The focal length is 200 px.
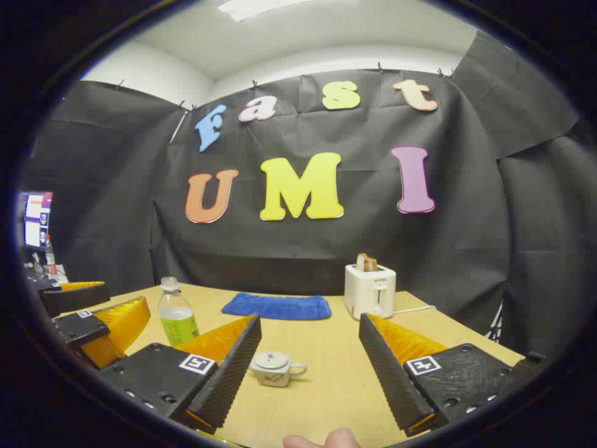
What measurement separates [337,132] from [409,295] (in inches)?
33.73

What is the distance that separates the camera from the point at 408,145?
2.201 ft

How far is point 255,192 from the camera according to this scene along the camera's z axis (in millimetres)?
873

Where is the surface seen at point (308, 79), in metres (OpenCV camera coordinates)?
(0.034, -1.007, 0.904)

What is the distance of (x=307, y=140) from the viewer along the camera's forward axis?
844mm

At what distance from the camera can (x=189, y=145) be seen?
1057 mm

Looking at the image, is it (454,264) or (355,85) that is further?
(355,85)

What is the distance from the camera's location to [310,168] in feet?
2.68

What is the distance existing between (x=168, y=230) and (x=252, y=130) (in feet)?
2.57

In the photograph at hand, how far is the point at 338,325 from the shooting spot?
48.2 cm

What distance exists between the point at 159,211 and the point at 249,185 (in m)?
0.64

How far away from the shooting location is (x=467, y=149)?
0.57 meters

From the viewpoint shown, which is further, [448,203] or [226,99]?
[226,99]

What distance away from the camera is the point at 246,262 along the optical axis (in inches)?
32.62

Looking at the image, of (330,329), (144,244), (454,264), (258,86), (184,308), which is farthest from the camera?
(258,86)

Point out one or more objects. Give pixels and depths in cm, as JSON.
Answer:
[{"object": "small white teapot", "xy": [274, 369], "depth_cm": 21.7}, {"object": "bottle", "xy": [178, 320], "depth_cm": 23.0}]

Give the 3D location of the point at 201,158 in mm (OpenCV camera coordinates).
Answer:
(-577, -437, 1007)

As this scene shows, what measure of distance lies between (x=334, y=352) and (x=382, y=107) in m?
1.10
